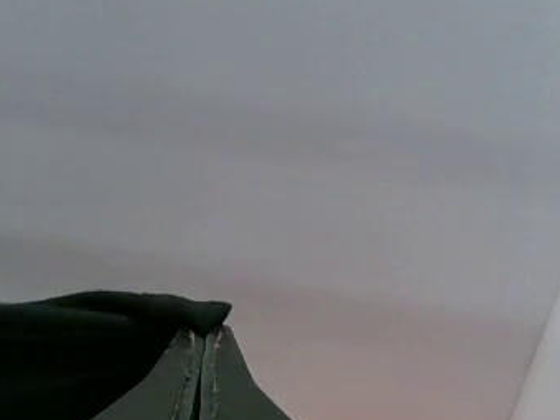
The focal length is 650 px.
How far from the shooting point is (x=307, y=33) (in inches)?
23.50

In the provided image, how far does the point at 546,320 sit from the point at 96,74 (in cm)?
52.1

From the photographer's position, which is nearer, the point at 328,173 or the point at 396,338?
the point at 328,173

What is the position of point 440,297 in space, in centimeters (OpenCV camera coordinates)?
(16.7, 9.2, 68.4)

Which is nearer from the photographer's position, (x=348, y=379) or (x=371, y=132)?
(x=371, y=132)

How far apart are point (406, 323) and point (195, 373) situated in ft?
2.007

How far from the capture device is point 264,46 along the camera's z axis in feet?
1.973

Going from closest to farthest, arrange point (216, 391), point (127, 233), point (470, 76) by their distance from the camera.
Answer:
point (216, 391)
point (470, 76)
point (127, 233)

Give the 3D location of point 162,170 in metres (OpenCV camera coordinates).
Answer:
(-0.118, -0.039, 0.643)

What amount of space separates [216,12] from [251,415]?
0.546m

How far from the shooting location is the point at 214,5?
1.937ft

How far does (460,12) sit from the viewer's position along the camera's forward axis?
23.17 inches

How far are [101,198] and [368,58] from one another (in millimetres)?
295

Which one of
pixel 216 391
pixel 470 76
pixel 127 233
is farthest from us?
pixel 127 233

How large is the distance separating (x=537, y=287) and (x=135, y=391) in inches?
25.49

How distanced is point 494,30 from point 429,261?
226 mm

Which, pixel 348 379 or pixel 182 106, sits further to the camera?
pixel 348 379

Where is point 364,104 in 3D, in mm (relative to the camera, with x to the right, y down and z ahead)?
(77, -97, 617)

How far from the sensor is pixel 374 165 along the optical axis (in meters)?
0.636

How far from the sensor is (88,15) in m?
0.595

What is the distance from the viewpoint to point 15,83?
2.027 ft

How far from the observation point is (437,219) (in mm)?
654

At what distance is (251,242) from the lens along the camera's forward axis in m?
0.668
